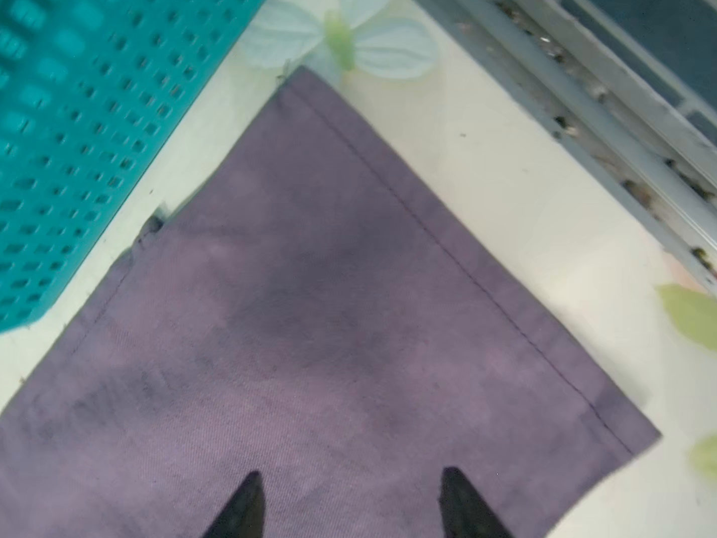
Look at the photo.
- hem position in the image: 459,260
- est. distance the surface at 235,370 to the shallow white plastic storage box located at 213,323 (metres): Can't see any shallow white plastic storage box
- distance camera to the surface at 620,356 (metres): 0.15
